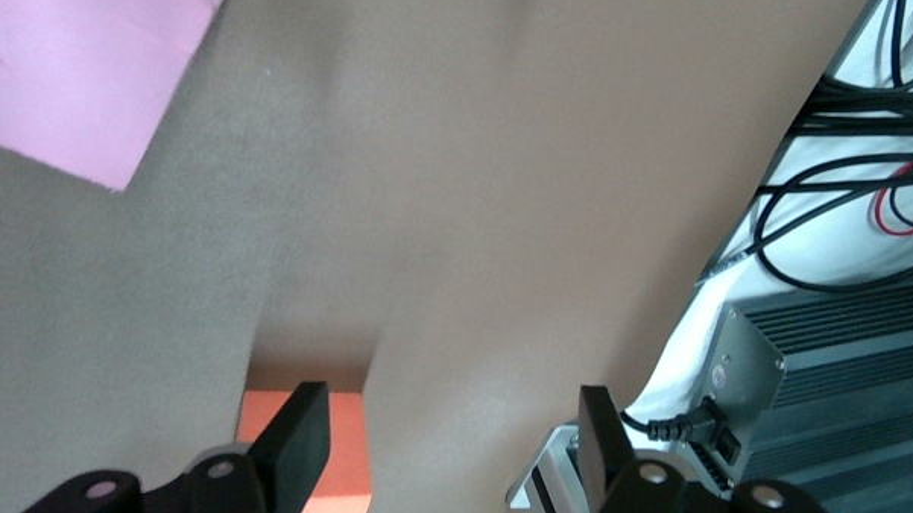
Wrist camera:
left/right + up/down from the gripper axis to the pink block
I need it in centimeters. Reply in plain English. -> To line the gripper up with the pink block, it should move 8.8 centimeters left and 11.5 centimeters up.
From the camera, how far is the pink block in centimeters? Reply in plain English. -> The camera's distance to the pink block comes out to 15.0 centimeters.
